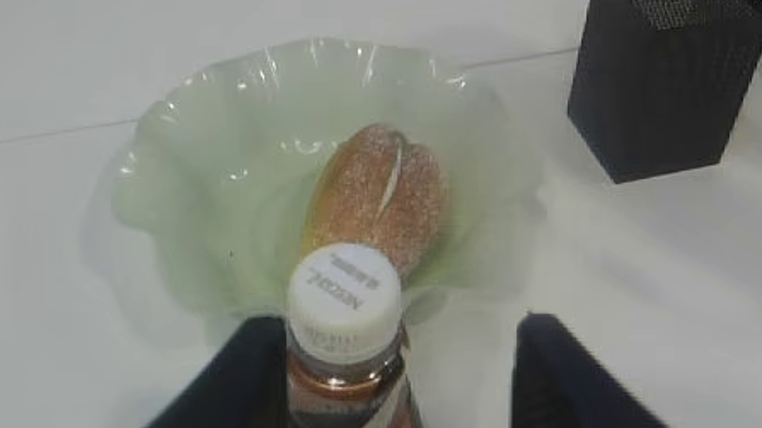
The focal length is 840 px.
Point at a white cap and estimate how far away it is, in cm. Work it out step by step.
Pixel: (343, 289)
Endpoints: (345, 244), (345, 364)
Apparent size = 364 - 244 = 120 px
True size ≈ 3.3 cm
Distance = focal length · true size / apparent size = 840 · 3.3 / 120 = 23.1 cm
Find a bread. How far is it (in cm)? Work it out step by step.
Pixel: (381, 190)
Endpoints: (318, 183), (444, 213)
Apparent size = √((444 - 318)² + (213 - 183)²) = 130 px
True size ≈ 6.6 cm
Distance = focal length · true size / apparent size = 840 · 6.6 / 130 = 42.6 cm
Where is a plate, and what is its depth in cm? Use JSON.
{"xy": [222, 161], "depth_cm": 48.5}
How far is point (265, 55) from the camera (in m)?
0.506
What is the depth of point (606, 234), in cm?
47.2
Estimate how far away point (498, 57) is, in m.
0.598
